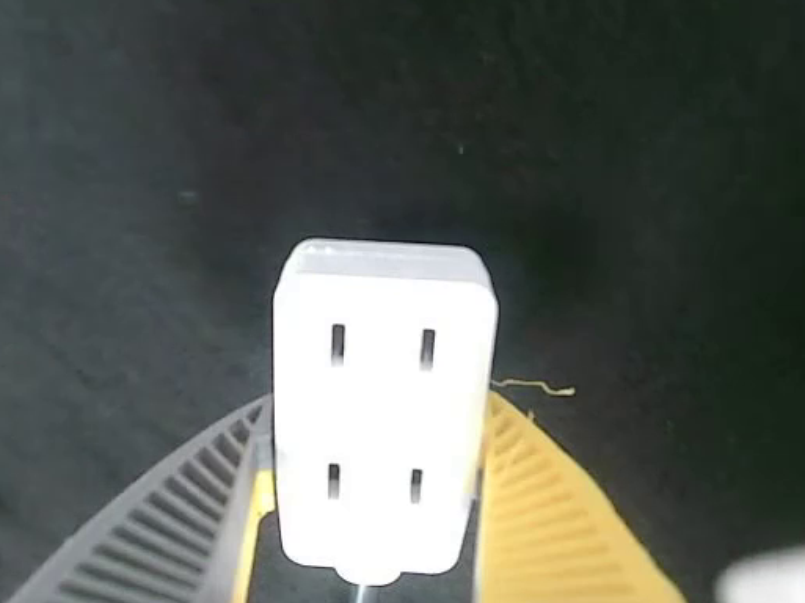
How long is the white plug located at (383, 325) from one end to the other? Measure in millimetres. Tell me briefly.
Probably 58 mm.
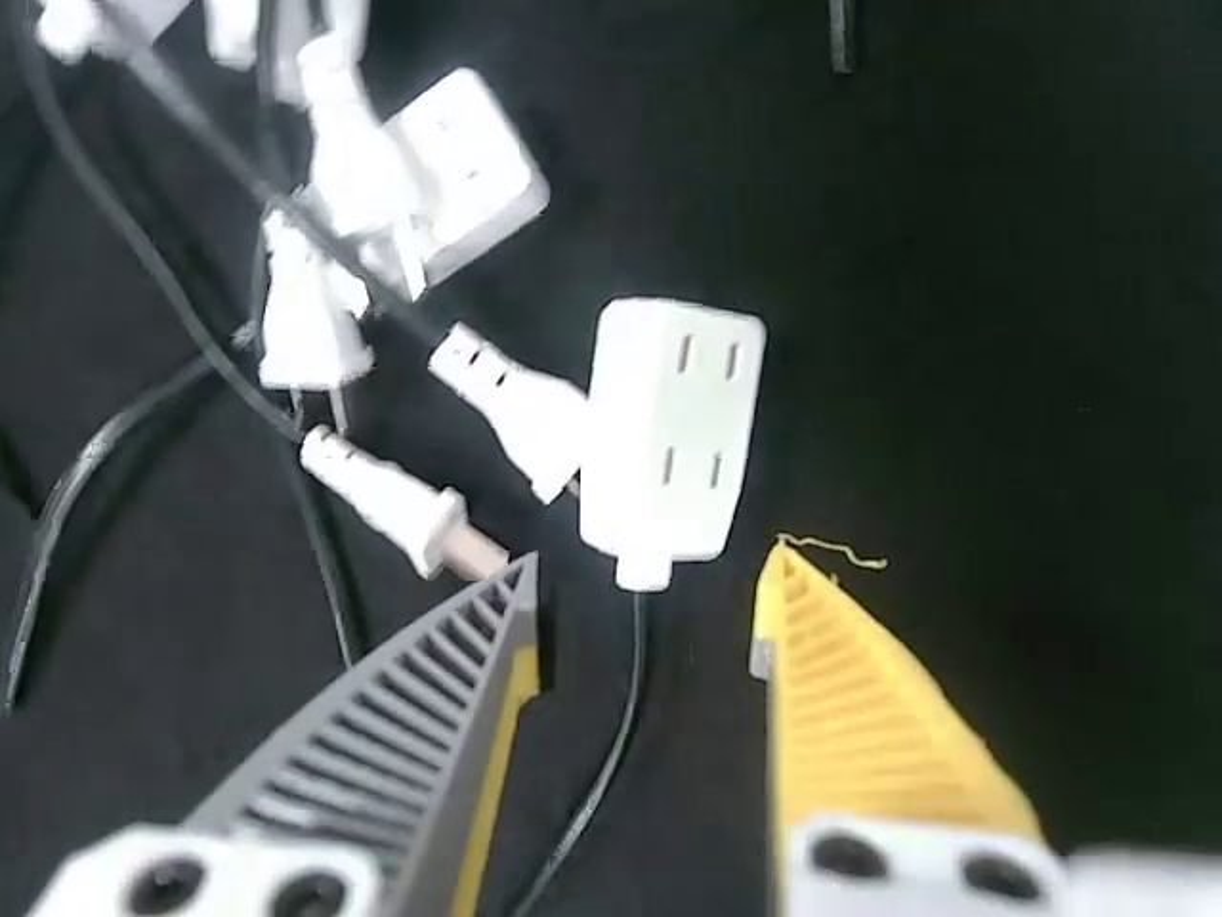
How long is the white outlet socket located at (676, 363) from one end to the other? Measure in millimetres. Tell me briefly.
Probably 58 mm.
